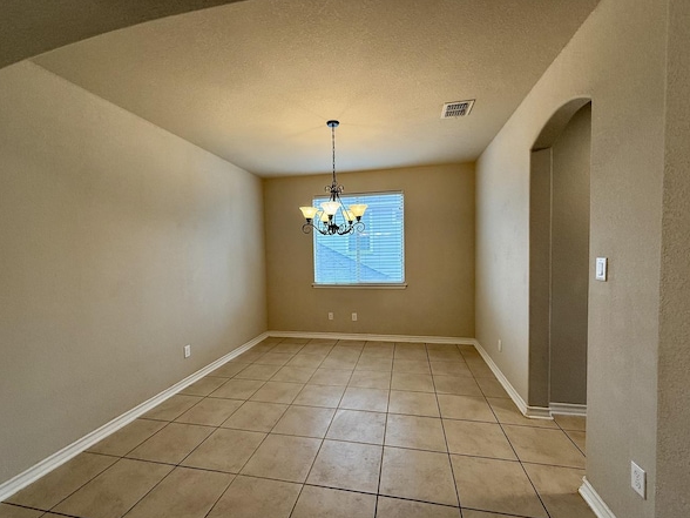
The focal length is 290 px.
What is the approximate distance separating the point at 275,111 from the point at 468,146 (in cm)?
233

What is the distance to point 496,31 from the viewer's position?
168 cm

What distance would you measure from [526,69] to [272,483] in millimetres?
3124

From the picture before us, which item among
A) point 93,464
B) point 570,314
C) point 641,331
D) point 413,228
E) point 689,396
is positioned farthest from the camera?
point 413,228

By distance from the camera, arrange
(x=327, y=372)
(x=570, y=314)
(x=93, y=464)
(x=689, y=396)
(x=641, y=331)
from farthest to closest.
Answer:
(x=327, y=372), (x=570, y=314), (x=93, y=464), (x=641, y=331), (x=689, y=396)

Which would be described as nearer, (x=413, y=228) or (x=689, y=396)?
(x=689, y=396)

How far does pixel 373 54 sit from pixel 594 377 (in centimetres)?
223

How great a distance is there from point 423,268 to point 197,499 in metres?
3.68

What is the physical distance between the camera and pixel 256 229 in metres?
4.68

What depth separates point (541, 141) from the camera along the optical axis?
2.22 metres

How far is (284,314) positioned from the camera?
4.91 meters

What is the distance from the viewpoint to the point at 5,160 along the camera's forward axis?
1725 millimetres

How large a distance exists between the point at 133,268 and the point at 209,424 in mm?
1483

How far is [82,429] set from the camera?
2064 mm

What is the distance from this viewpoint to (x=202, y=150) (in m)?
3.46

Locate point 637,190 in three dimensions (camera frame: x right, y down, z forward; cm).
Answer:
(123, -28, 125)

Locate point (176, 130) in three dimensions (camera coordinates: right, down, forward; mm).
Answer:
(-1679, -1265, 2943)

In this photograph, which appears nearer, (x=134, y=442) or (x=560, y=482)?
(x=560, y=482)

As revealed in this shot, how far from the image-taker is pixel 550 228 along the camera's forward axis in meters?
2.33

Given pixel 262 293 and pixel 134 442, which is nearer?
pixel 134 442

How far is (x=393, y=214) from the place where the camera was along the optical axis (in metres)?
4.52

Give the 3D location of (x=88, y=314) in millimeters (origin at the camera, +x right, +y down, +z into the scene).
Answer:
(-1907, 414, 2149)

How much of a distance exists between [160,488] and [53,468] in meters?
0.83
